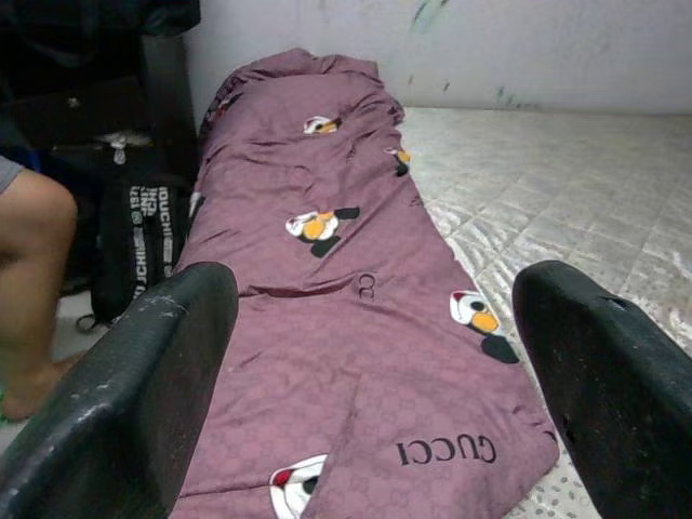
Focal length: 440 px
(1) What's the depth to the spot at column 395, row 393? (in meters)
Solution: Estimated at 0.456 m.
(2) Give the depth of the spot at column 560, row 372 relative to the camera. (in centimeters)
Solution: 8.3 cm or so.
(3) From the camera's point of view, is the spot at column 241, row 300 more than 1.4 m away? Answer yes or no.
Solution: no
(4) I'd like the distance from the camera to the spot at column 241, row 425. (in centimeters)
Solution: The spot at column 241, row 425 sits about 44.8 cm away.
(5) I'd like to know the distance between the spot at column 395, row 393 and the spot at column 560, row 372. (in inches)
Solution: About 15.4 in.
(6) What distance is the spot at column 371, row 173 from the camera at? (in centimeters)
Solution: Roughly 89.5 cm.
